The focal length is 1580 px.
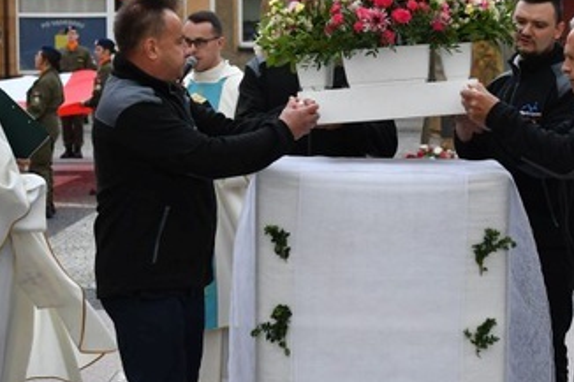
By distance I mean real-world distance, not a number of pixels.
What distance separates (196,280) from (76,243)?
9.33m

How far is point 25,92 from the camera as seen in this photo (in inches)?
699

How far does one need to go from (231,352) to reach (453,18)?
1413 mm

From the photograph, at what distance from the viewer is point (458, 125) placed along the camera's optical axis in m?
5.89

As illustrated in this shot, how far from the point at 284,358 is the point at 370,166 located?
28.2 inches

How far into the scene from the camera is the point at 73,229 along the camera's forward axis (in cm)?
1561

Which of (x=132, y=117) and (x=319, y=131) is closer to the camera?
(x=132, y=117)

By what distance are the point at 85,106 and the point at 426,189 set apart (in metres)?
13.7

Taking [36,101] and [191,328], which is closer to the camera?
[191,328]

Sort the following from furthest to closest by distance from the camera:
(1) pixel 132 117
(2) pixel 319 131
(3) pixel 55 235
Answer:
(3) pixel 55 235 → (2) pixel 319 131 → (1) pixel 132 117

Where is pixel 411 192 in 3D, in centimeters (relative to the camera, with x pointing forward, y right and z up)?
(529, 42, -1)

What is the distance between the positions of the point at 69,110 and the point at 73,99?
157 millimetres

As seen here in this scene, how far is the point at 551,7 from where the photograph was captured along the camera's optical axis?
6.15 meters

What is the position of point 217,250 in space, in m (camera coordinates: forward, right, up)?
(7.80, -0.34, -0.29)

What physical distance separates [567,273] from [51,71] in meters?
11.6

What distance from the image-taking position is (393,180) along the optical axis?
5292mm

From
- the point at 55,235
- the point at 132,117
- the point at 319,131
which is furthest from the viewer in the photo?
the point at 55,235

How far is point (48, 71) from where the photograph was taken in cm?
1691

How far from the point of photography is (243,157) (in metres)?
5.09

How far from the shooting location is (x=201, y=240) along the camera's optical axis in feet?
17.3

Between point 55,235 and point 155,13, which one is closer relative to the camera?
point 155,13

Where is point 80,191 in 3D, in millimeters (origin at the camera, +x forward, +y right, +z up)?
(19661, -2553, 3)

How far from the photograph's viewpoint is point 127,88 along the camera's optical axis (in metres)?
5.23
